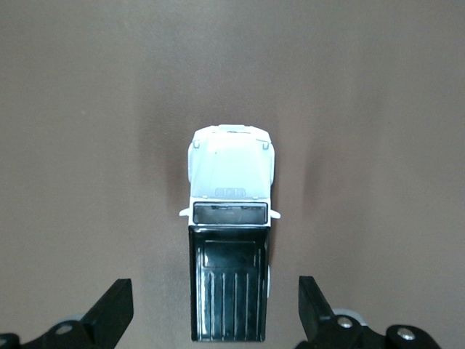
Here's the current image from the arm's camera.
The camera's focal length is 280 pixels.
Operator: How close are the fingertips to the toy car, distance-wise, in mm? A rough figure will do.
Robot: roughly 45 mm
